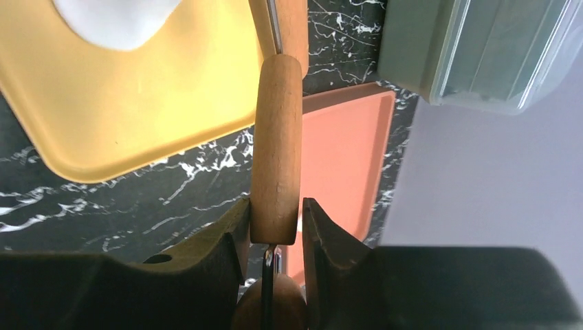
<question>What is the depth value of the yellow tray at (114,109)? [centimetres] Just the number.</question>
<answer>25.4</answer>
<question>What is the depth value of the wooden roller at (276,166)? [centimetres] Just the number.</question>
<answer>13.5</answer>
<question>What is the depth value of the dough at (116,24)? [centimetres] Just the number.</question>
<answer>22.8</answer>
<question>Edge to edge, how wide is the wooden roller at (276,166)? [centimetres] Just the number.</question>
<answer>2.2</answer>
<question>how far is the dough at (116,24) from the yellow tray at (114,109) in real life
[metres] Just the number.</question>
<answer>0.068</answer>
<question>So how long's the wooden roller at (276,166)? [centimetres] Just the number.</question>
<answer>9.3</answer>
